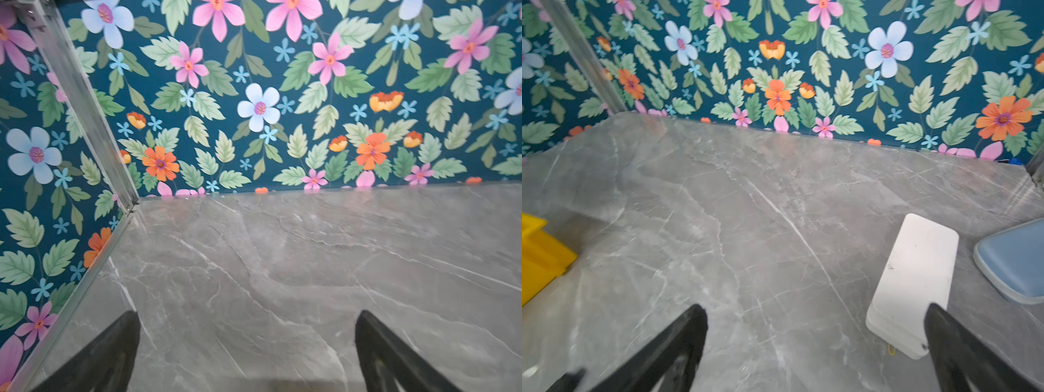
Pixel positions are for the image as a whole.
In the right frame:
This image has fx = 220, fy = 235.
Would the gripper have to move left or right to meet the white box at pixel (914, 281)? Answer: Right, as far as I can tell.
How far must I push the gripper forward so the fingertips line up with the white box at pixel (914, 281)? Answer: Still 4.2 inches.
